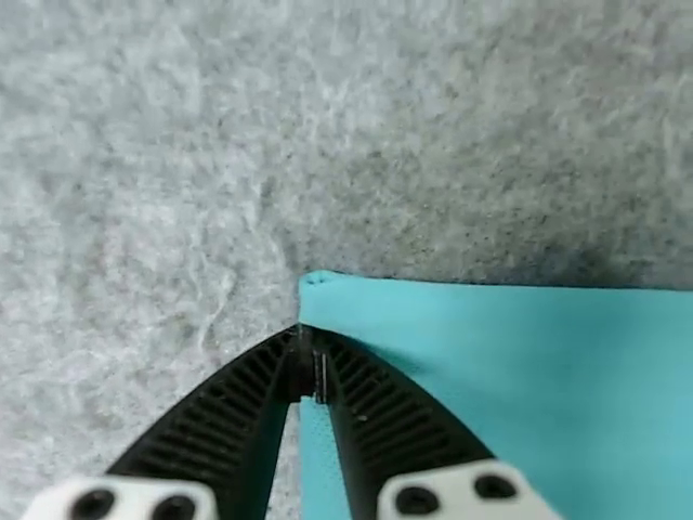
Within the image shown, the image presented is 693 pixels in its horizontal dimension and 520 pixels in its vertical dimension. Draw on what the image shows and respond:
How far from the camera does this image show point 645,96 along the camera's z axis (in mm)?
107

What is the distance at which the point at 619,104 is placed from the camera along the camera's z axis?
0.353 feet

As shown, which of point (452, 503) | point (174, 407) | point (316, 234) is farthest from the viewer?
point (316, 234)

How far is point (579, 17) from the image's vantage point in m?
0.101

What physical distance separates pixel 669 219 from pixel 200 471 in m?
0.116

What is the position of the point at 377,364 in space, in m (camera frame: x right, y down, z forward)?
(0.010, 0.025, 0.111)

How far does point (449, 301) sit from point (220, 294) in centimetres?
5.9

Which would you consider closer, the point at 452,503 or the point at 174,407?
the point at 452,503

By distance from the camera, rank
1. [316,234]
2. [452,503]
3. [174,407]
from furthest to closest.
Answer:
[316,234]
[174,407]
[452,503]

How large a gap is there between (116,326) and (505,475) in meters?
0.099

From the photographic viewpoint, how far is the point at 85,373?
0.439 ft

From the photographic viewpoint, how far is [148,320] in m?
0.128

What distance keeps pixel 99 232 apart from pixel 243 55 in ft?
0.181

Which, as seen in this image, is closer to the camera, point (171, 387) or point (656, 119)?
point (656, 119)

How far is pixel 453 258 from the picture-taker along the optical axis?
0.121 metres

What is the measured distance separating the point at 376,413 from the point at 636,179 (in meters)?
0.080

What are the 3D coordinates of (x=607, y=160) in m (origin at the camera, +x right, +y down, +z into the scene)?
(0.062, -0.021, 0.112)

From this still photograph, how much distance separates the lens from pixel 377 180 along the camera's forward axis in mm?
115

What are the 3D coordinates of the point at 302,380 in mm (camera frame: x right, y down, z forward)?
(-8, 31, 122)

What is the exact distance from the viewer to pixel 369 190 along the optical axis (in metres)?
0.115

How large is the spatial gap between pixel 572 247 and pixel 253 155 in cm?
7.9

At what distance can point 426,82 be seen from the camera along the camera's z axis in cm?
10.7
